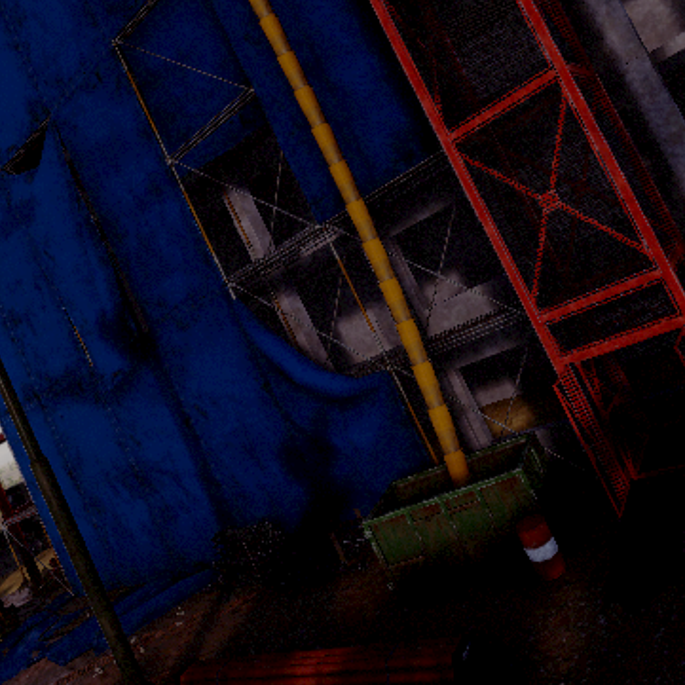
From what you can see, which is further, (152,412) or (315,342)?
(152,412)

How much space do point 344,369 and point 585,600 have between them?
14901 millimetres

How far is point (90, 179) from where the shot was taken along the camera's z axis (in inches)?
787

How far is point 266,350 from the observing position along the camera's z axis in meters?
17.1

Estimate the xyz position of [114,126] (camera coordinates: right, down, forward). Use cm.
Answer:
(-699, -674, 1857)

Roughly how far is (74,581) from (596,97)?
27.5 metres

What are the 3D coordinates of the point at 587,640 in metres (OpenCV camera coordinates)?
(3.52, 4.16, 9.14)

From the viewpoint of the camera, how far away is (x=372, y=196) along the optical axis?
14.8m

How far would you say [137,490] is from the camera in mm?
23595

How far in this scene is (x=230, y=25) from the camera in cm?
1494

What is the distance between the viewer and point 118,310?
2064 centimetres

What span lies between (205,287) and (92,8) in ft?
29.7

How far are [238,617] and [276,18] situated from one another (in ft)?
49.1

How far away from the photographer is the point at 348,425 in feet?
54.4

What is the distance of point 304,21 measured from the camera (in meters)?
13.7

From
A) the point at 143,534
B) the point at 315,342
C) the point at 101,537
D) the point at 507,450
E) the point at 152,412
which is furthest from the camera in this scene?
the point at 101,537

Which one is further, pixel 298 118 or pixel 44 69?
pixel 44 69

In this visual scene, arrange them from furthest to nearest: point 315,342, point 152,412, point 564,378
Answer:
point 152,412, point 315,342, point 564,378

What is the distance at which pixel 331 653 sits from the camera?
11194 mm

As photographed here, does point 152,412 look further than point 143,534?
No

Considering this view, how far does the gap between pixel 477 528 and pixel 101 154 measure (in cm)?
1569

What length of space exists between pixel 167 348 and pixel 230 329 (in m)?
3.02

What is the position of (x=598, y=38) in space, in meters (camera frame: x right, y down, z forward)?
(5.52, -6.54, 11.86)
